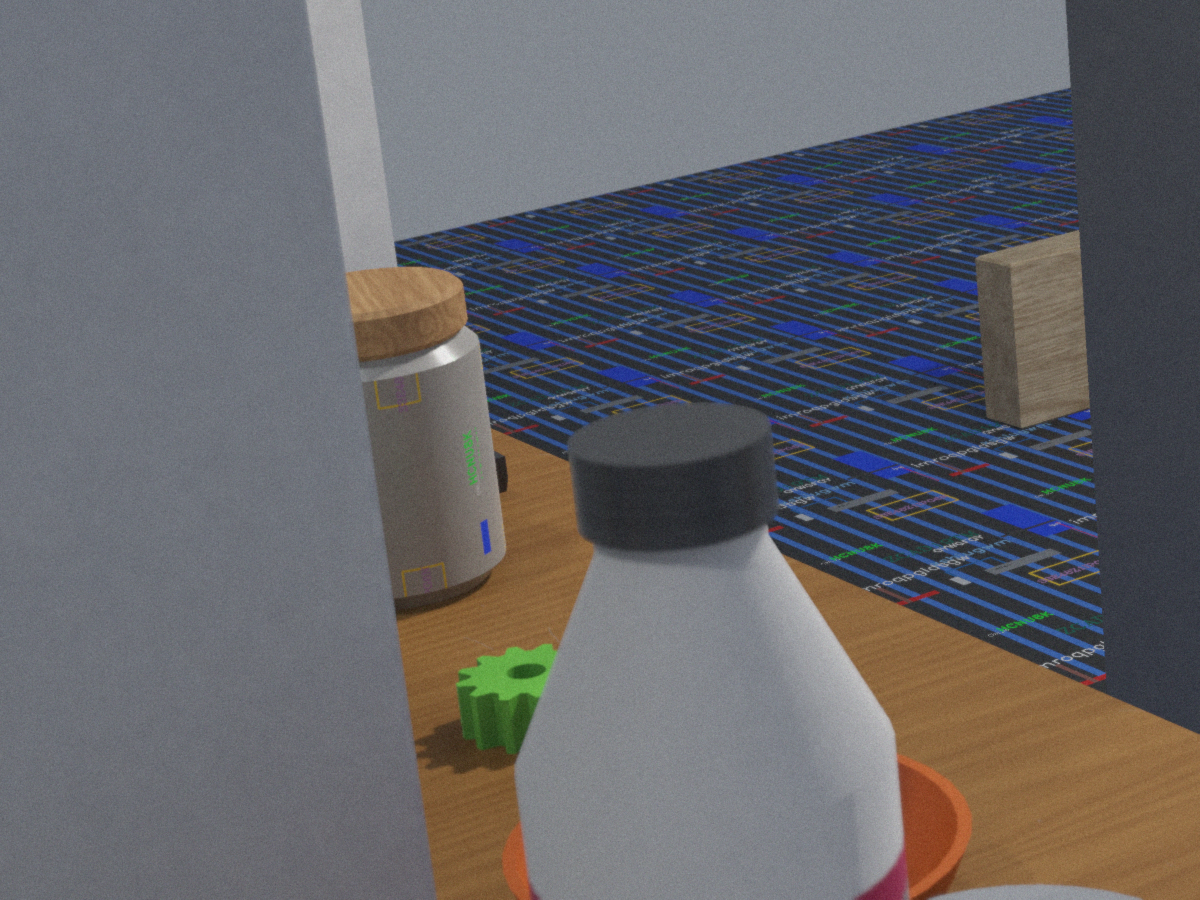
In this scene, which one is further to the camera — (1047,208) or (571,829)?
(1047,208)

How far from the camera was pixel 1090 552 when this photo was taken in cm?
324.3

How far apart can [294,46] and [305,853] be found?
0.14 meters

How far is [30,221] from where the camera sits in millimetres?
400

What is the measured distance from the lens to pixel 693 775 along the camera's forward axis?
0.37m

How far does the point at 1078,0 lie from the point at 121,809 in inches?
65.15

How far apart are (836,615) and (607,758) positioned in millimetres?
392

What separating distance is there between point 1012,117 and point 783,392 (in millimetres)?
2130

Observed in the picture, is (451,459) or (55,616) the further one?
(451,459)

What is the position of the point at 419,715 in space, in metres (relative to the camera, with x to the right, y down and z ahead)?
(-0.050, 0.074, 0.726)

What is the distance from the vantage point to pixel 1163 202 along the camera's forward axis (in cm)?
194.4

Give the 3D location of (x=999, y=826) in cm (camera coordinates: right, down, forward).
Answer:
(9.5, 8.9, 62.1)

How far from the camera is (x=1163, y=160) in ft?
6.34

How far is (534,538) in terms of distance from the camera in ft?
2.82

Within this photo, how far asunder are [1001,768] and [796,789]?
11.35 inches

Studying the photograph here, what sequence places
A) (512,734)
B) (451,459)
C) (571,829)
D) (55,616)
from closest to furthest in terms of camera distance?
(571,829)
(55,616)
(512,734)
(451,459)

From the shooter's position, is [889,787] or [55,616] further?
[55,616]

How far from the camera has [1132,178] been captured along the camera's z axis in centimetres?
196.8

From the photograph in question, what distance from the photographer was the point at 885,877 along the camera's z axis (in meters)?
0.39

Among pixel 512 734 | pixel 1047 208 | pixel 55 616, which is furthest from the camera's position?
pixel 1047 208

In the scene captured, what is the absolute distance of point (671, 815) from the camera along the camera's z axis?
37.2 centimetres

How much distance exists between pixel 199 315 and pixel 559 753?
9.2 cm

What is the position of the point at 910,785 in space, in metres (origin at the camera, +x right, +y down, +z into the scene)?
(0.069, 0.075, 0.583)
